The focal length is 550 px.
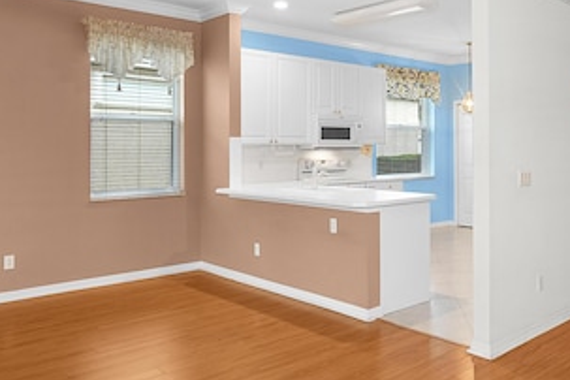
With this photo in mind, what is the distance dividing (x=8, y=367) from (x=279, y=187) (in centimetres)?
294

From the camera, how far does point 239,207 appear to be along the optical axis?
5.56m

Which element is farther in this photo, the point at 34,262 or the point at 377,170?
the point at 377,170

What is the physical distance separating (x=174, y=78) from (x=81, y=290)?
2.23 m

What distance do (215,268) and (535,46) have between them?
390 cm

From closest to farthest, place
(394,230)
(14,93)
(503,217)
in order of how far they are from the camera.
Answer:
1. (503,217)
2. (394,230)
3. (14,93)

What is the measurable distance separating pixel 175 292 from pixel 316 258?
1440 millimetres

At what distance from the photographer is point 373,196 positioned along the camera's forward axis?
4802 millimetres

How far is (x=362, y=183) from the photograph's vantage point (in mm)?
7359

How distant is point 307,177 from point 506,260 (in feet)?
12.1

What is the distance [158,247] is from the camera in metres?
6.01

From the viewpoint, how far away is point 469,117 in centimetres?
832

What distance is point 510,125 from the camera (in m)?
3.37

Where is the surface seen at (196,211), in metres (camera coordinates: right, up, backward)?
(-0.89, -0.21, -6.22)

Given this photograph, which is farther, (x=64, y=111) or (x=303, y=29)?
(x=303, y=29)

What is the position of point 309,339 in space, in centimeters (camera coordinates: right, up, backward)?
(20, -101, -392)

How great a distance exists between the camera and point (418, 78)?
8.02m

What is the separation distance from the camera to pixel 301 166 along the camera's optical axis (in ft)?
22.4

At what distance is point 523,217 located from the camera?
3.50 m

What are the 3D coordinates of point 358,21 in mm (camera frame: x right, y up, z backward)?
(767, 1738, -5505)

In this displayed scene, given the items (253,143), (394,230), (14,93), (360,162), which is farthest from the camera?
(360,162)

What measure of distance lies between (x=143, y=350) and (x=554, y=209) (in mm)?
2953

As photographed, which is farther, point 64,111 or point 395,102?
point 395,102
